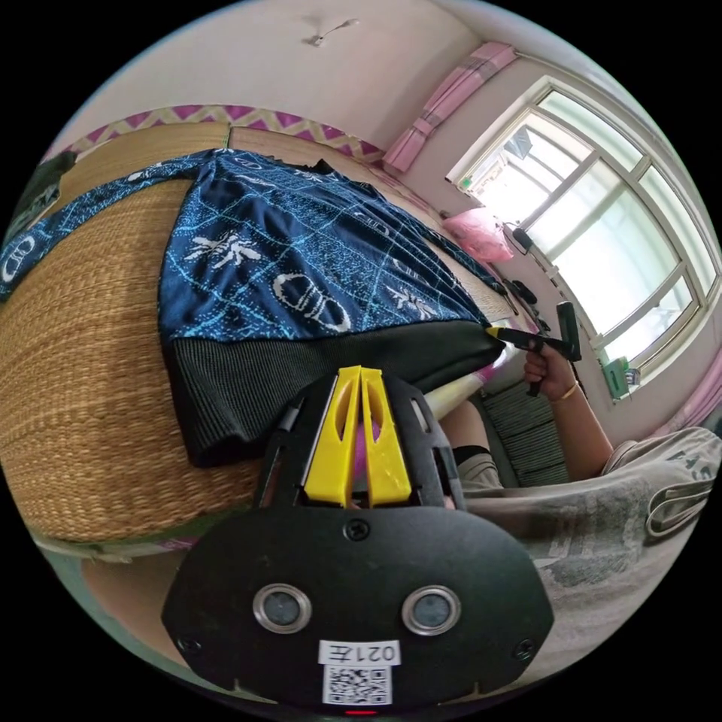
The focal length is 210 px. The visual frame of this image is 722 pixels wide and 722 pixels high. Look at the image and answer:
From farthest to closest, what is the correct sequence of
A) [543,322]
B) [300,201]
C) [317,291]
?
[543,322]
[300,201]
[317,291]

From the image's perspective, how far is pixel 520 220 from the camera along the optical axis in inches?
44.84

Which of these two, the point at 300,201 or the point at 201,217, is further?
the point at 300,201

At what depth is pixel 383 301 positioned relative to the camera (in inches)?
11.37

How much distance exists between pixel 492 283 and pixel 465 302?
506mm

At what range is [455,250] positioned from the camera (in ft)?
2.327

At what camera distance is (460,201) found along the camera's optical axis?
1325 millimetres

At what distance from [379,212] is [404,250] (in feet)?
0.571

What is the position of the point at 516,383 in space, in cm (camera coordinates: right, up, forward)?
(117.6, -10.9, 138.5)

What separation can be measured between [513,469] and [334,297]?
6.744 feet

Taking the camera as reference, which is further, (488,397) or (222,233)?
(488,397)

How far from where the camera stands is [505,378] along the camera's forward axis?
1442 mm

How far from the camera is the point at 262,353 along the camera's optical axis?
158 millimetres

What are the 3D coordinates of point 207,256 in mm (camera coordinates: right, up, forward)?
(-162, 117, 167)

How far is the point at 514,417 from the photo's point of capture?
1.403 meters

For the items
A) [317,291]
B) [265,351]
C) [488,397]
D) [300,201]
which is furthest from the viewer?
[488,397]

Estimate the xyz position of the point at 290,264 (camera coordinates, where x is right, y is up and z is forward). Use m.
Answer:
(-0.085, 0.121, 0.220)

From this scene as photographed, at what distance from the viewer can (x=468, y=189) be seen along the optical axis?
127.7cm

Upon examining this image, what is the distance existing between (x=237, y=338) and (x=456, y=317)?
37.4 centimetres

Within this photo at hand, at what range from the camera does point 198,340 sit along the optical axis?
0.127m

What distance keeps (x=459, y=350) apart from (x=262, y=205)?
15.74 inches

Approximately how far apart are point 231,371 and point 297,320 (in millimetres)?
79

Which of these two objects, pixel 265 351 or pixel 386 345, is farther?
pixel 386 345
